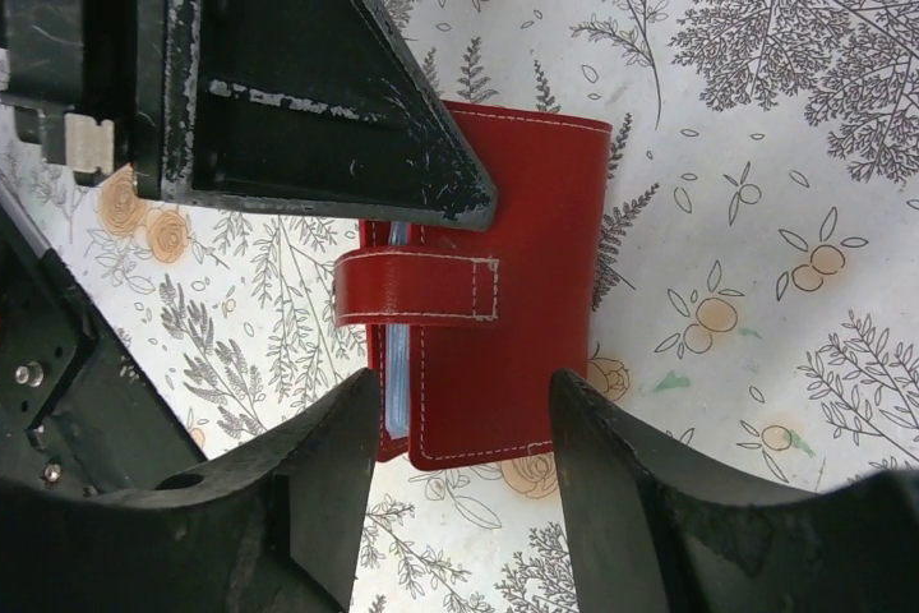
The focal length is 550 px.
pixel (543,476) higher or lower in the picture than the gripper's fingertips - lower
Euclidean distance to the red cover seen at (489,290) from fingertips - 1.1in
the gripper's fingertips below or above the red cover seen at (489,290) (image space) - below
